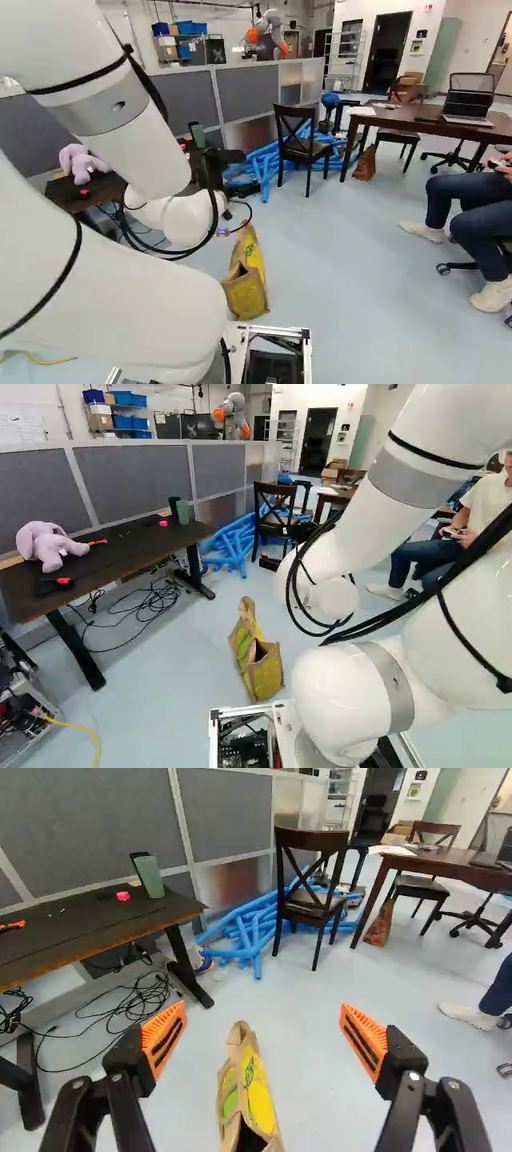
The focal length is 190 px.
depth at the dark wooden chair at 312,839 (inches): 33.2
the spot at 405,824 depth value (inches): 201.1
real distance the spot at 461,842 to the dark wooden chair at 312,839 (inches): 282.6
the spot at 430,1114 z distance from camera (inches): 4.0
